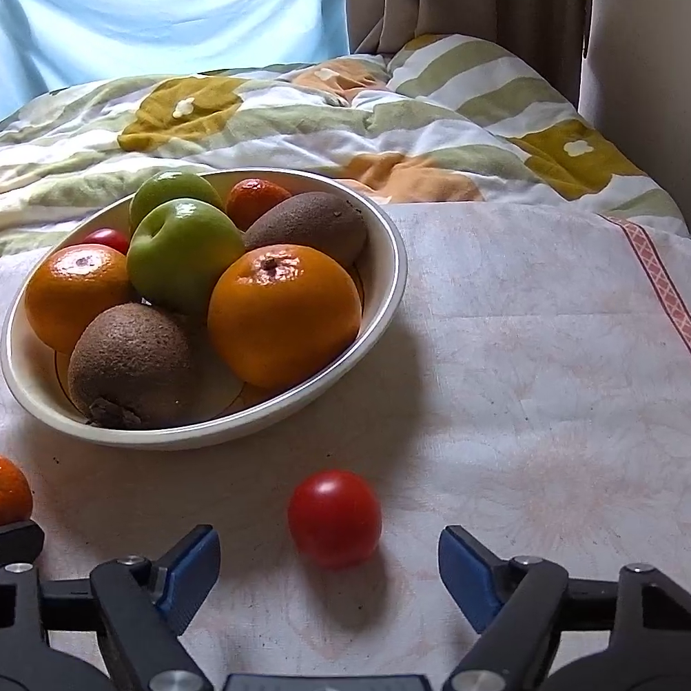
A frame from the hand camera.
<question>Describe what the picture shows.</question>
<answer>A black gripper with blue pads is open around a round red tomato on a light cloth, near a white oval bowl of green apples, kiwis and orange citrus fruit, with a floral bedspread in the background.</answer>
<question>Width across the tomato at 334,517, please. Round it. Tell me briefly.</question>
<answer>The span of the tomato at 334,517 from edge to edge is 3 centimetres.</answer>
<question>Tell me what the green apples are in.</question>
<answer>The green apples are in a white oval bowl, along with other fruit.</answer>
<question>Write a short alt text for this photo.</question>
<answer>A robot gripper faces a small red tomato on a pale cloth, with a bowl of mixed fruit behind it.</answer>
